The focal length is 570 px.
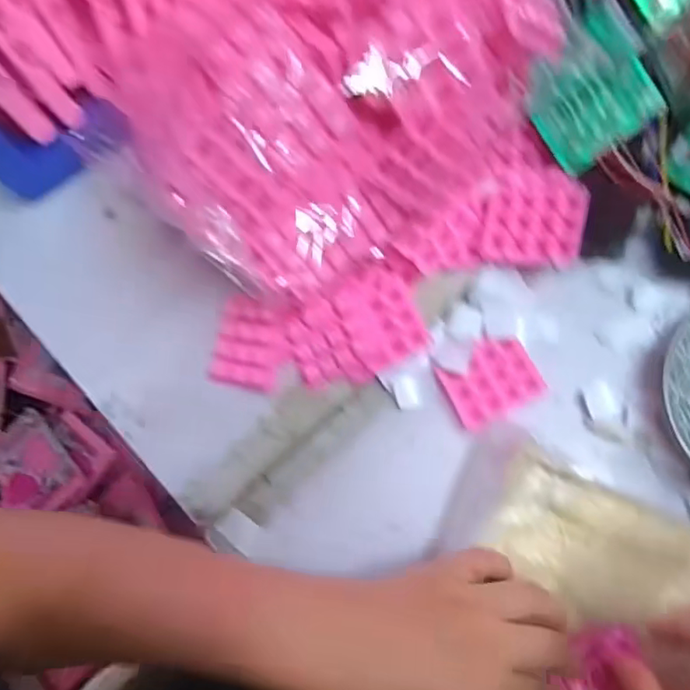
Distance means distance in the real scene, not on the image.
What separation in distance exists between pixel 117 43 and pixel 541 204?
290mm

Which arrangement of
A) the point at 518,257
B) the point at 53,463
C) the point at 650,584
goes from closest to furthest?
the point at 650,584 < the point at 518,257 < the point at 53,463

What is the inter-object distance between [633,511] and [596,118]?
0.249 metres

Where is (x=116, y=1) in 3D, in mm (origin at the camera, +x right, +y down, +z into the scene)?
(-137, -203, 376)

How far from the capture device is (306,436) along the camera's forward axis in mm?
378

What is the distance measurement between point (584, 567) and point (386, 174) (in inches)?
10.14

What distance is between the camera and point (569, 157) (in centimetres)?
38.5

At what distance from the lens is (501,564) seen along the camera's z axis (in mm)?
303

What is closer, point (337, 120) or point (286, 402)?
point (337, 120)

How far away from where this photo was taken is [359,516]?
363mm

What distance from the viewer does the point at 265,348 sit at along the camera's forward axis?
0.379 meters

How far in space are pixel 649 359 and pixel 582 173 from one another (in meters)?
0.130

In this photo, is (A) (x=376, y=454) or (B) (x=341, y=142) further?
(A) (x=376, y=454)

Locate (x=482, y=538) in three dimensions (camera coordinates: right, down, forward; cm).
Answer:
(8.4, 11.8, 32.6)

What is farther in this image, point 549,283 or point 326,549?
point 549,283

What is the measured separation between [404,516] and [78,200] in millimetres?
321

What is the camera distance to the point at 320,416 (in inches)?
14.99

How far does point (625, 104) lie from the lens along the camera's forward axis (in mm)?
376

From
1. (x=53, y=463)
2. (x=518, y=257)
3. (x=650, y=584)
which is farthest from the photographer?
(x=53, y=463)

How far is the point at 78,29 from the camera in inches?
15.16

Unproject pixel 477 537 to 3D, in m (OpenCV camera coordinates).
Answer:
(0.081, 0.118, 0.328)

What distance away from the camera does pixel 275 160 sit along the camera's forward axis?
31.8cm
